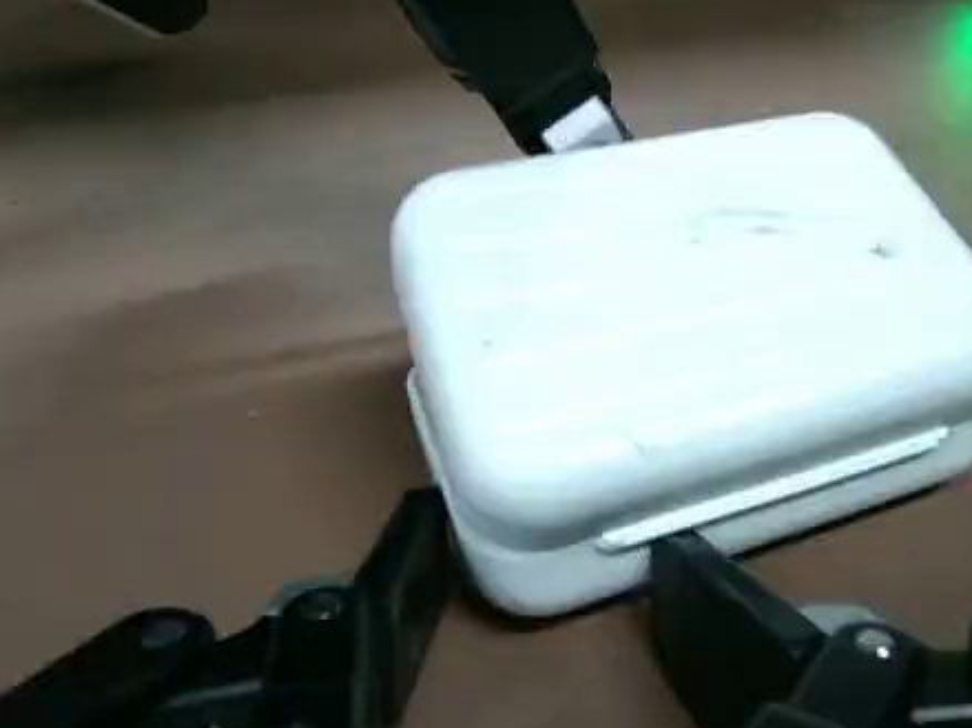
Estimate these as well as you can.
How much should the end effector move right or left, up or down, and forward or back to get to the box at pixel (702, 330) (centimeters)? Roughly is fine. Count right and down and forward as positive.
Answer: [2, -4, -1]
